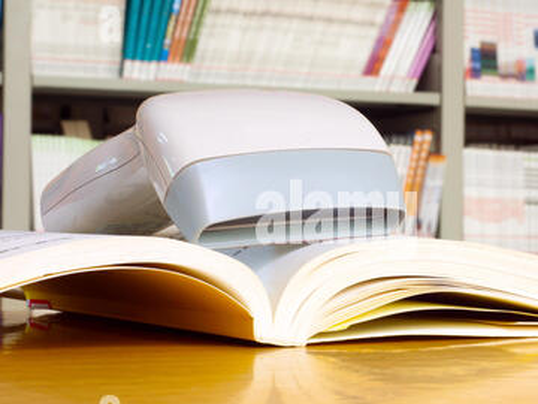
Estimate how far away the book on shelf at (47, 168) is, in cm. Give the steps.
Opposite edges: (95, 140), (34, 229)
Real size ≈ 21.1 cm
Size in the image = √((95 − 34)² + (229 − 140)²) = 108 px
Focal length ≈ 870 px
Depth = focal length × real size / size in the image = 870 × 21.1 / 108 = 170.0 cm
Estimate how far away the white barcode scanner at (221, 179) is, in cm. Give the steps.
Opposite edges: (40, 194), (403, 194)
Real size ≈ 29.8 cm
Size in the image = 403 − 40 = 363 px
Depth = focal length × real size / size in the image = 870 × 29.8 / 363 = 71.4 cm
